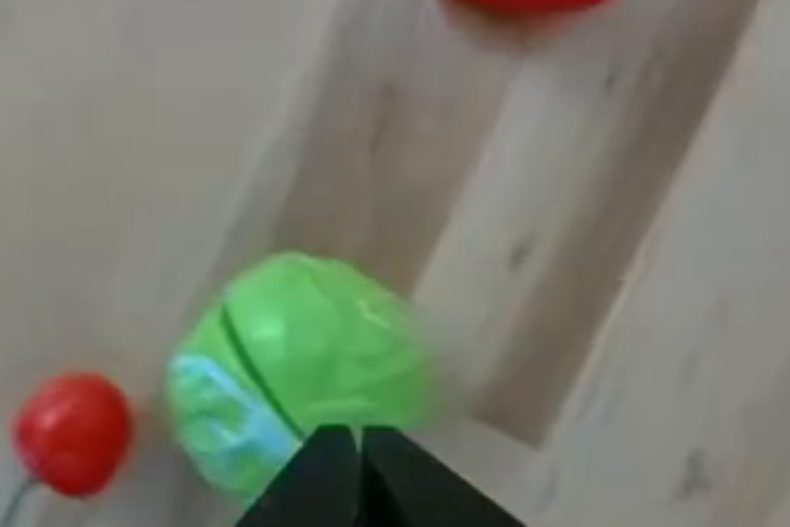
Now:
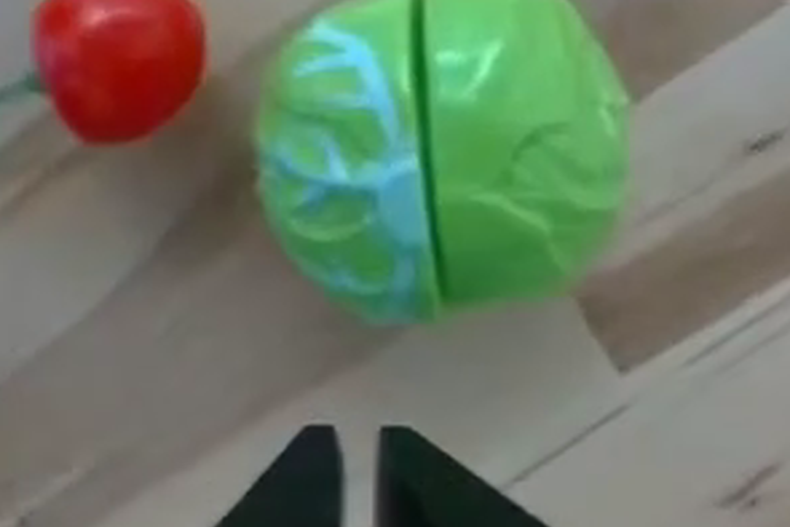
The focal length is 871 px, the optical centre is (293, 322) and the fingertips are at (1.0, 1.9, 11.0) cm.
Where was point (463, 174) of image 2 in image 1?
[302, 400]
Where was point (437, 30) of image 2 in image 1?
[243, 325]
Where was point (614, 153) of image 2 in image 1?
[390, 335]
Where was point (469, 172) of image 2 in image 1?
[305, 397]
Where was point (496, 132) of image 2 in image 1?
[306, 365]
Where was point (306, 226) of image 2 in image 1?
[232, 481]
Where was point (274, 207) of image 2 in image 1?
[212, 480]
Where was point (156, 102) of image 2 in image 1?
[112, 450]
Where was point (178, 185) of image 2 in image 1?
[158, 498]
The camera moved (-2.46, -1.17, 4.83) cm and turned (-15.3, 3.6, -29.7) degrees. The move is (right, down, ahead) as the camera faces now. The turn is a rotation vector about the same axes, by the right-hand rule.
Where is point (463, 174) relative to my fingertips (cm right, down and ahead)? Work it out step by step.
In image 1: (302, 400)
Lens distortion: small
Corrected for the turn = (302, 400) rotated by (15.3, -3.6, 29.7) degrees = (269, 156)
Disparity in x = 269 - 463 = -194 px
Pixels from centre = 269 - 293 = -24 px
Depth = (focal length · move right - pixels from centre · move ahead) / disparity = (871 · (-2.46) - (-24) · 4.83) / (-194) = (-2142.66 - (-115.92)) / (-194) = -2026.74 / (-194) = 10.4 cm
Right of the camera = (x - centre x) · depth / focal length = (463 - 293) · 10.4 / 871 = 2.0 cm
Down from the camera = (y - centre y) · depth / focal length = (174 - 322) · 10.4 / 871 = -1.8 cm
From the fingertips = (right, down, depth) - fingertips = (2.0, -1.8, 10.4) - (1.0, 1.9, 11.0) = (1.0, -3.7, -0.6) cm
Between the fingers? no
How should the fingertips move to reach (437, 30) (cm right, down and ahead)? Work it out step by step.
In image 1: (243, 325)
Lens distortion: small
Corrected for the turn = (243, 325) rotated by (15.3, -3.6, 29.7) degrees = (253, 56)
Disparity in x = 253 - 437 = -184 px
Pixels from centre = 253 - 293 = -40 px
Depth = (focal length · move right - pixels from centre · move ahead) / disparity = (871 · (-2.46) - (-40) · 4.83) / (-184) = (-2142.66 - (-193.2)) / (-184) = -1949.46 / (-184) = 10.6 cm
Right of the camera = (x - centre x) · depth / focal length = (437 - 293) · 10.6 / 871 = 1.8 cm
Down from the camera = (y - centre y) · depth / focal length = (30 - 322) · 10.6 / 871 = -3.6 cm
From the fingertips = (right, down, depth) - fingertips = (1.8, -3.6, 10.6) - (1.0, 1.9, 11.0) = (0.8, -5.5, -0.4) cm
Between the fingers? no
